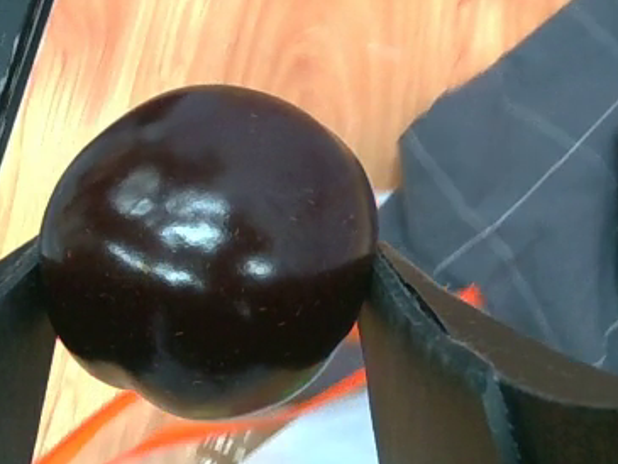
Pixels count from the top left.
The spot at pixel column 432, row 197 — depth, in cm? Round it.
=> about 35cm
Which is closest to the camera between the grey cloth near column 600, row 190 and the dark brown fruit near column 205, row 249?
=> the dark brown fruit
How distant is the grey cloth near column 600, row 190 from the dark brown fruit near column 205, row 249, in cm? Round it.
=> about 32cm
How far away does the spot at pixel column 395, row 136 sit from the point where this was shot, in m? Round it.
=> about 0.40m
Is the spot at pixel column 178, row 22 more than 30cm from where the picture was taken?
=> yes
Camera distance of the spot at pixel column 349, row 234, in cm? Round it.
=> about 12cm
